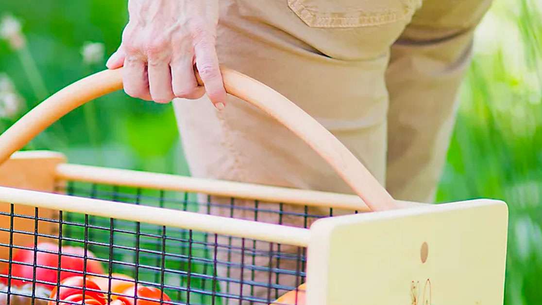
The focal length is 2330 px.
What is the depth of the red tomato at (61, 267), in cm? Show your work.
Edge pixels: (12, 261), (104, 271)
Real span ~ 7.8 cm
Apparent span = sqrt((104 - 12)**2 + (271 - 261)**2) = 93 px
Distance = focal length * real span / apparent span = 2330 * 7.8 / 93 = 195.4 cm
